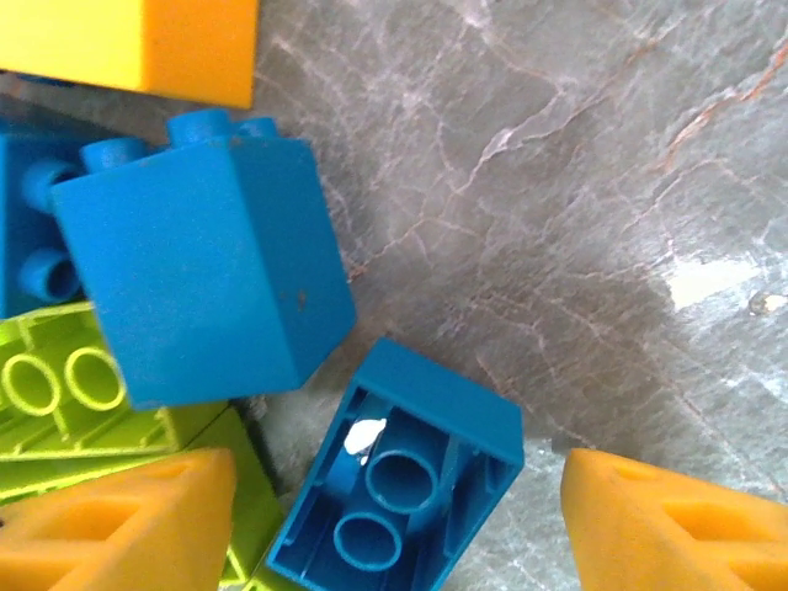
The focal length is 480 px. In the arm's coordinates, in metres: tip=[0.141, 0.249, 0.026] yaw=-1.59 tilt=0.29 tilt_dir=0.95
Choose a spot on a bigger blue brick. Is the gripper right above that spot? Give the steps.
Bigger blue brick: pixel (203, 272)
Spot straight below the gripper: (400, 472)
Gap right in the picture: about -0.026 m
Gap up in the picture: about 0.044 m
Picture right, in the arm's axes = (cos(yaw), sin(yaw)) = (cos(-1.59), sin(-1.59)) = (-0.019, -1.000)
Picture up, in the arm's axes = (-sin(yaw), cos(yaw)) = (1.000, -0.019)
Move = gap right * picture right + gap up * picture up = -0.026 * (-0.019, -1.000) + 0.044 * (1.000, -0.019) = (0.044, 0.025) m
Goal = tip + move = (0.141, 0.249) + (0.044, 0.025) = (0.185, 0.274) m
Distance to move = sqrt(0.044^2 + 0.025^2) = 0.051 m
Lined up (within 0.02 m)? 0.051 >= 0.02, so no
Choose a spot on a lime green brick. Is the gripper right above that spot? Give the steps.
Lime green brick: pixel (62, 394)
Spot straight below the gripper: (400, 472)
Gap right in the picture: about -0.069 m
Gap up in the picture: about 0.013 m
Picture right, in the arm's axes = (cos(yaw), sin(yaw)) = (cos(-1.59), sin(-1.59)) = (-0.019, -1.000)
Picture up, in the arm's axes = (-sin(yaw), cos(yaw)) = (1.000, -0.019)
Move = gap right * picture right + gap up * picture up = -0.069 * (-0.019, -1.000) + 0.013 * (1.000, -0.019) = (0.014, 0.069) m
Goal = tip + move = (0.141, 0.249) + (0.014, 0.069) = (0.155, 0.318) m
Distance to move = sqrt(0.014^2 + 0.069^2) = 0.070 m
Lined up (within 0.02 m)? 0.070 >= 0.02, so no
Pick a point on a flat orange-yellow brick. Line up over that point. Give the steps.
Flat orange-yellow brick: pixel (137, 42)
Spot straight below the gripper: (400, 472)
Gap right in the picture: about -0.032 m
Gap up in the picture: about 0.074 m
Picture right, in the arm's axes = (cos(yaw), sin(yaw)) = (cos(-1.59), sin(-1.59)) = (-0.019, -1.000)
Picture up, in the arm's axes = (-sin(yaw), cos(yaw)) = (1.000, -0.019)
Move = gap right * picture right + gap up * picture up = -0.032 * (-0.019, -1.000) + 0.074 * (1.000, -0.019) = (0.075, 0.031) m
Goal = tip + move = (0.141, 0.249) + (0.075, 0.031) = (0.216, 0.280) m
Distance to move = sqrt(0.075^2 + 0.031^2) = 0.081 m
Already lined up (within 0.02 m)? 0.081 >= 0.02, so no
